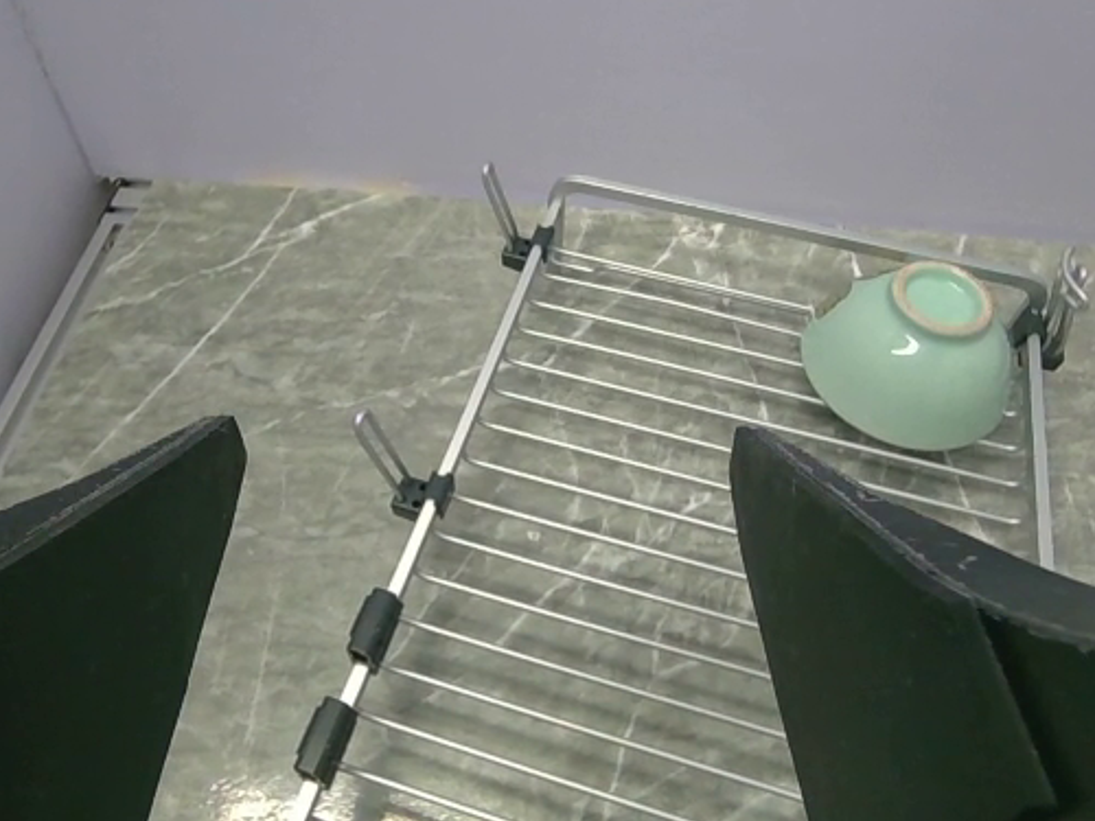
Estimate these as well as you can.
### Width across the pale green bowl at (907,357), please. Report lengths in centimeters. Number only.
10

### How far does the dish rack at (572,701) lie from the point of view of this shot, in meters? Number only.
0.43

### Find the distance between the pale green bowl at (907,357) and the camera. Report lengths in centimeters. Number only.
45

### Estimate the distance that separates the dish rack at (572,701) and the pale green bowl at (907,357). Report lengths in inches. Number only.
10

